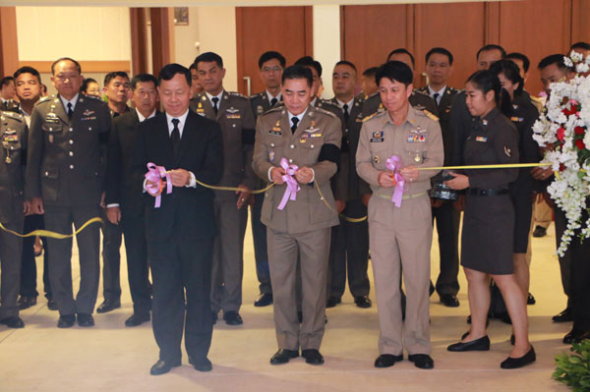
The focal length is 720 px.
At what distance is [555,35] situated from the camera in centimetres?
955

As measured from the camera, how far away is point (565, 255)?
16.8 ft

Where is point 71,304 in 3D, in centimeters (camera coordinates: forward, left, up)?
(520, 161, -78)

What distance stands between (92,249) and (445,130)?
2.75 meters

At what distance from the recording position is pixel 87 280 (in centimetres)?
520

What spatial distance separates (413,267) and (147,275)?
210 cm

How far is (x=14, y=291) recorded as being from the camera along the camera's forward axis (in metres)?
5.24

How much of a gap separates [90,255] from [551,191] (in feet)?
10.5

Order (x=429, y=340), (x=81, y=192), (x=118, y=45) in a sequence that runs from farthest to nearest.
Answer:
(x=118, y=45) > (x=81, y=192) > (x=429, y=340)

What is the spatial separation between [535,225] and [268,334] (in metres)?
4.86

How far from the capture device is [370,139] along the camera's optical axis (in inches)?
168

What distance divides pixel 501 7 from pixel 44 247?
685cm

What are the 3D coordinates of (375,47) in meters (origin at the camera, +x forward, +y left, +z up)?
(9.72, -1.08, 2.00)

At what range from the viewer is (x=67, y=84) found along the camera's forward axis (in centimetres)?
508

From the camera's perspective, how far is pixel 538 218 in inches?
336

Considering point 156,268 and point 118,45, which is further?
point 118,45

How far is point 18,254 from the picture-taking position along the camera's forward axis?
530cm

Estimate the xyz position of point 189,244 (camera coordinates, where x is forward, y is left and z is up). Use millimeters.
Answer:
(4156, 609, -277)

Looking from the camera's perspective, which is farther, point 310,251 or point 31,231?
point 31,231

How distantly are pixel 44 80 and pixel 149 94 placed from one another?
10.8 m

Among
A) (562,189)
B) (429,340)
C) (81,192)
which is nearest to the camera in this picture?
(562,189)

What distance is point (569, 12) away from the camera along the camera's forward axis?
9.49m

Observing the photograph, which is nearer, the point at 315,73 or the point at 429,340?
the point at 429,340
